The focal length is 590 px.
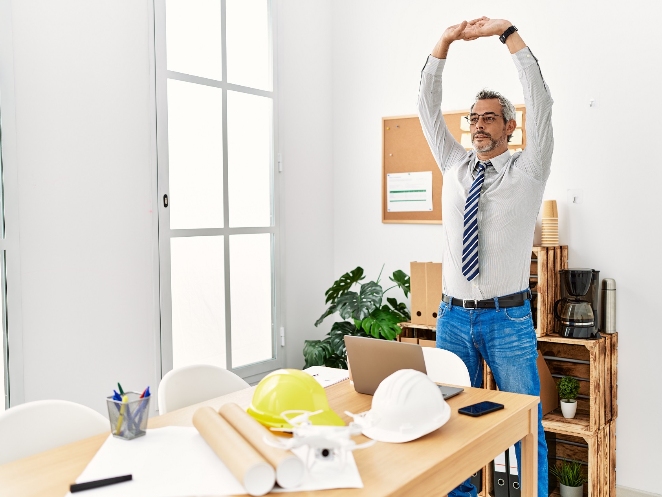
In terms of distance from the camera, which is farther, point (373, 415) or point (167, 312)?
point (167, 312)

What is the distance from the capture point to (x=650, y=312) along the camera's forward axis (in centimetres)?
284

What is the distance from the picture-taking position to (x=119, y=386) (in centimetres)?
137

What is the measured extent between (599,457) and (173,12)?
301cm

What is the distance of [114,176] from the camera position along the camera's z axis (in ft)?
8.90

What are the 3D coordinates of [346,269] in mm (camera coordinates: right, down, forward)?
(107, 139, 3956)

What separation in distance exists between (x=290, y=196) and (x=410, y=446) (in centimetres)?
251

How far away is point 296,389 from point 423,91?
1628 mm

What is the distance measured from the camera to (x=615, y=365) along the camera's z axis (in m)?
2.90

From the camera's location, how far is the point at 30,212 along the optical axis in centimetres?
242

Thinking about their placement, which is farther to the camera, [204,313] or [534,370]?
[204,313]

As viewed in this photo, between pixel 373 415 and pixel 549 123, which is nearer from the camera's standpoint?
pixel 373 415

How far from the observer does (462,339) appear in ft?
7.74

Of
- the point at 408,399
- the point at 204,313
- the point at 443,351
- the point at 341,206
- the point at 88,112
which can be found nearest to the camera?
the point at 408,399

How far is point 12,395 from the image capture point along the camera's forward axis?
237 cm

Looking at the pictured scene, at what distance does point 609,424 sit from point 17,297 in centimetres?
275

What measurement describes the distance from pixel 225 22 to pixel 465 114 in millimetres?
1454

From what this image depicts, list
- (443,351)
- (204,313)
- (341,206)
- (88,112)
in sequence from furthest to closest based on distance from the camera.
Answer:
(341,206)
(204,313)
(88,112)
(443,351)

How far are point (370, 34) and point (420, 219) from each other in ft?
4.12

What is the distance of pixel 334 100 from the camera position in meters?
3.97

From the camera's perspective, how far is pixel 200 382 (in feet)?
6.73

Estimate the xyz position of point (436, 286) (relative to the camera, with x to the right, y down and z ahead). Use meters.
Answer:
(0.56, 0.20, 3.10)

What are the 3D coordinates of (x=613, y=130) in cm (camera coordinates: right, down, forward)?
(143, -59, 293)
